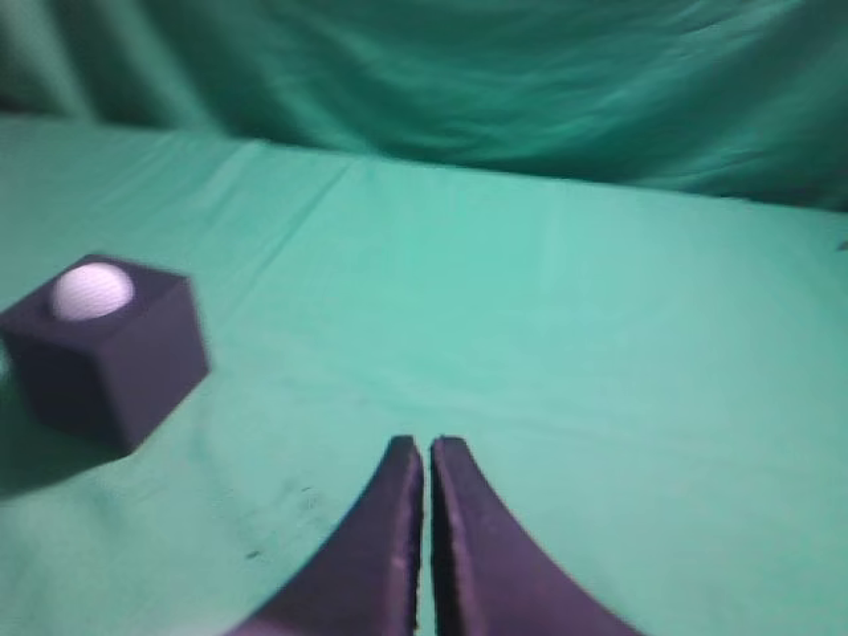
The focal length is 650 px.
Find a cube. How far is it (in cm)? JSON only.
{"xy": [111, 355], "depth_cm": 36.5}
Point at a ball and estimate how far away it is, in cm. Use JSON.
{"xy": [90, 290], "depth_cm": 38.1}
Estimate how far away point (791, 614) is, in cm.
32.0
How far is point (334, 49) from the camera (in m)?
0.725
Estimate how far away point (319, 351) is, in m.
0.479
